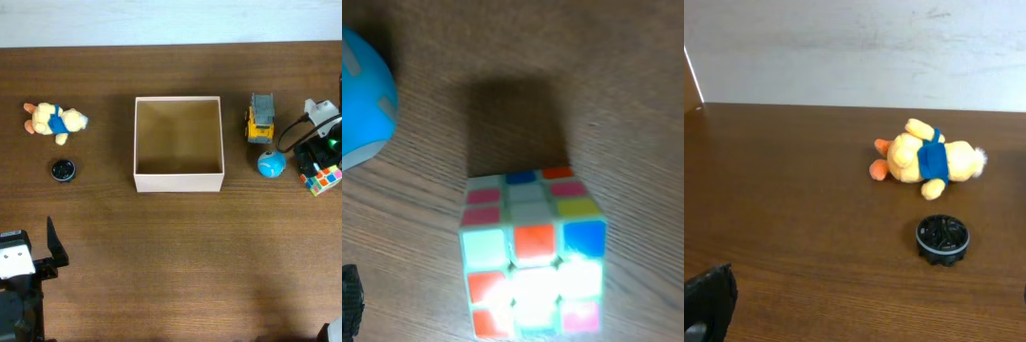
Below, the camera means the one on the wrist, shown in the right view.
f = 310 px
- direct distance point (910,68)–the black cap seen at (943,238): 36.9 centimeters.
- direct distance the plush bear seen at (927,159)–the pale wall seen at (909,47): 27.0 centimeters.
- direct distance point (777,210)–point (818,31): 35.4 centimeters.
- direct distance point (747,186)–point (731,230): 8.4 centimeters.
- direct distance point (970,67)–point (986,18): 8.2 centimeters.
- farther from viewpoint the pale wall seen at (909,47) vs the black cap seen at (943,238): The pale wall.
